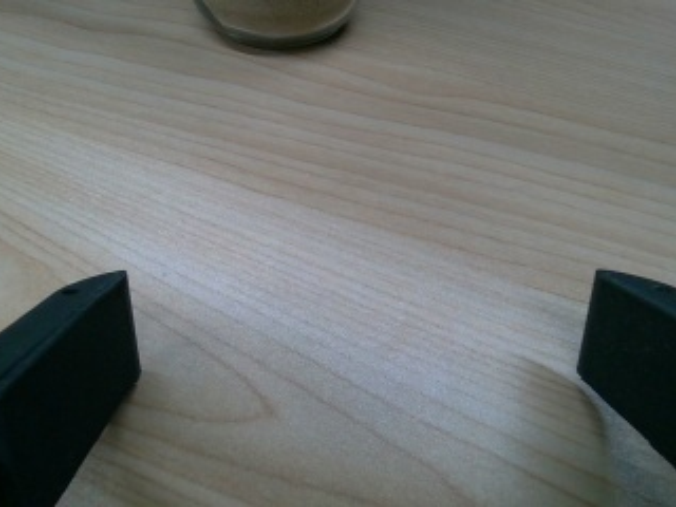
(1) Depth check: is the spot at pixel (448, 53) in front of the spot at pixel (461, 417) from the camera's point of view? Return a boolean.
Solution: False
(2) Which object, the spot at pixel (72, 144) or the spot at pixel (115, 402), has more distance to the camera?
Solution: I'd go with the spot at pixel (72, 144).
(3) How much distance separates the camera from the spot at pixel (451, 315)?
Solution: Approximately 11.9 centimeters.
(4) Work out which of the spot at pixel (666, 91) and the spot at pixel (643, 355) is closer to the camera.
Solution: The spot at pixel (643, 355) is the nearer one.
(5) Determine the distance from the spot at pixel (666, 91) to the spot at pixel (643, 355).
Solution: Looks like 16.1 centimeters.
